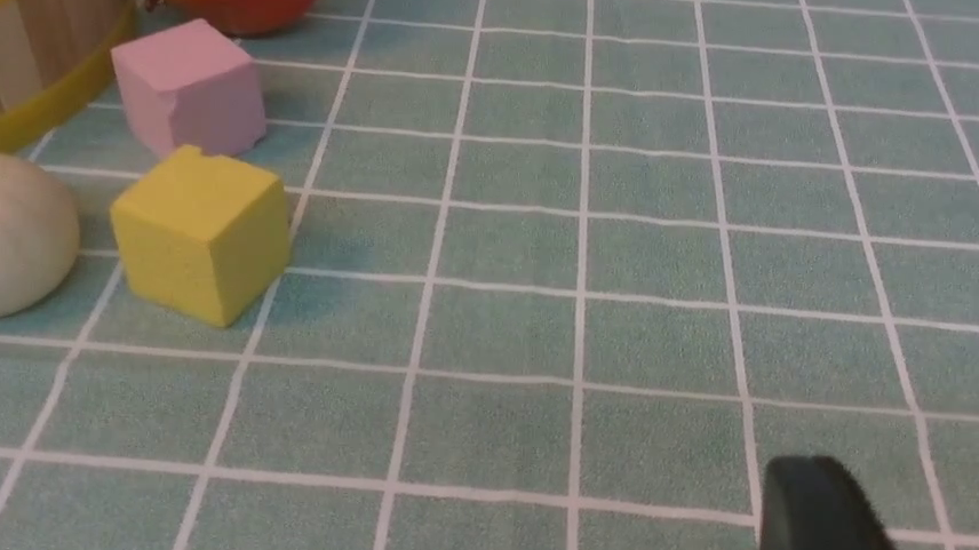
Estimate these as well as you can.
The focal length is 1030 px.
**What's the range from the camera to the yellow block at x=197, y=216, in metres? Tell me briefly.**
Looking through the camera, the yellow block at x=197, y=216 is about 0.291 metres away.

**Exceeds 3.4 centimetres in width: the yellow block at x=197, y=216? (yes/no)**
Yes.

